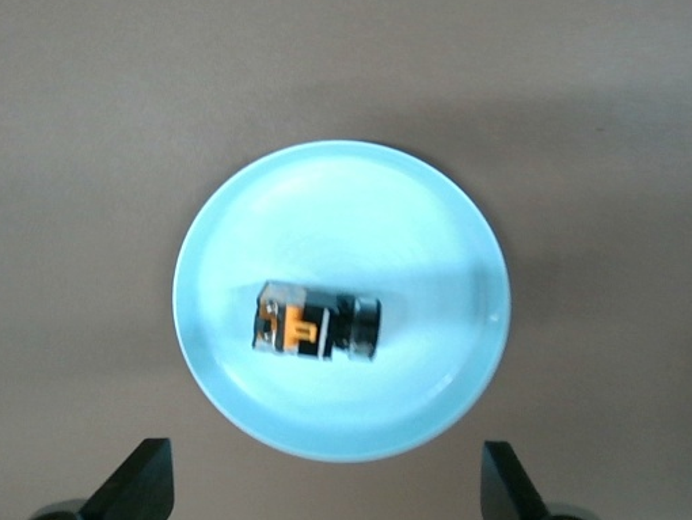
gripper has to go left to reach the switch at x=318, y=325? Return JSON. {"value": true}
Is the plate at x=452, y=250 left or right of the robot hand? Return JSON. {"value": "right"}
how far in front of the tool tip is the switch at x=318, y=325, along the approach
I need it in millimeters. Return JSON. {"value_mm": 113}
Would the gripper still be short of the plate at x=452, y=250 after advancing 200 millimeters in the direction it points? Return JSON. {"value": false}
